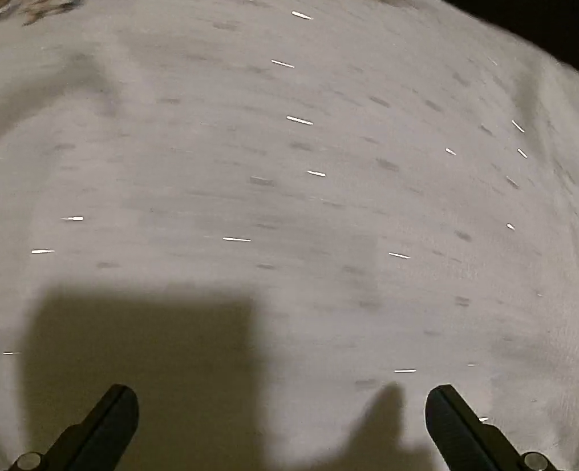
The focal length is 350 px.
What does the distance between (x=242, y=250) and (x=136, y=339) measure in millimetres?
63

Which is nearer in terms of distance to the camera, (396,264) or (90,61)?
(396,264)

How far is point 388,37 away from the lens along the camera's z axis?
0.650 ft

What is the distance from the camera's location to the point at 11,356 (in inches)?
5.42

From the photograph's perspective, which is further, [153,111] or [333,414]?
[153,111]

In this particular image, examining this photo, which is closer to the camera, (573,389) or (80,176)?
(573,389)

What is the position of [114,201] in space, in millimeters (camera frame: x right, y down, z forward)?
(-88, -20, 161)

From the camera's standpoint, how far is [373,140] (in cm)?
17.2

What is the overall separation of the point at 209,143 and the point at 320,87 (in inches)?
2.73

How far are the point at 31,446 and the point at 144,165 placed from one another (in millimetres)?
166

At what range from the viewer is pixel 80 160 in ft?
0.56

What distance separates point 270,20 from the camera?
0.21 metres

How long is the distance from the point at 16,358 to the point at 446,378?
0.711 feet

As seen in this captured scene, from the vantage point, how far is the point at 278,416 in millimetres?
130

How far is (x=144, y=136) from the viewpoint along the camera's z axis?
6.96 inches

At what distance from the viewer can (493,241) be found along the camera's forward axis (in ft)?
0.49

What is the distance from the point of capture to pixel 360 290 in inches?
5.72

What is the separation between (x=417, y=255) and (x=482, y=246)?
0.114 feet

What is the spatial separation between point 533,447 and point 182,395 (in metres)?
0.17

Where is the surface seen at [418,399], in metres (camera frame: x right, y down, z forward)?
(0.055, 0.068, 0.129)

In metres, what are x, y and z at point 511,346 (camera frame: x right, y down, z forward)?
(0.104, 0.048, 0.132)
